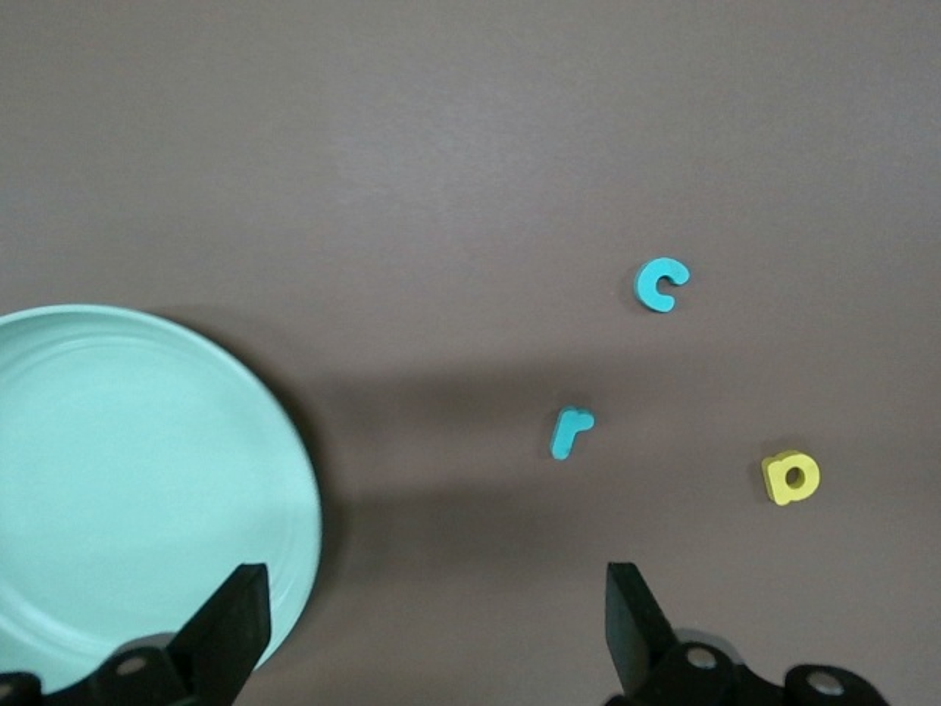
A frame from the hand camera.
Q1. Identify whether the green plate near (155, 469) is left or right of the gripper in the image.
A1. Left.

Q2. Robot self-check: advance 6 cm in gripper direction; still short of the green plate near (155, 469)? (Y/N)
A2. Y.

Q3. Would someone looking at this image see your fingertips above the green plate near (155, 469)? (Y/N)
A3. N.

